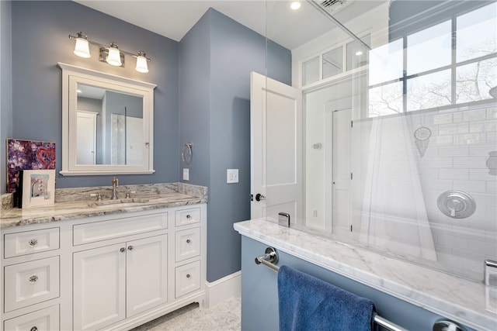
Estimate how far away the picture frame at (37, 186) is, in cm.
152.1
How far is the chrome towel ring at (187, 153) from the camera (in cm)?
221.4
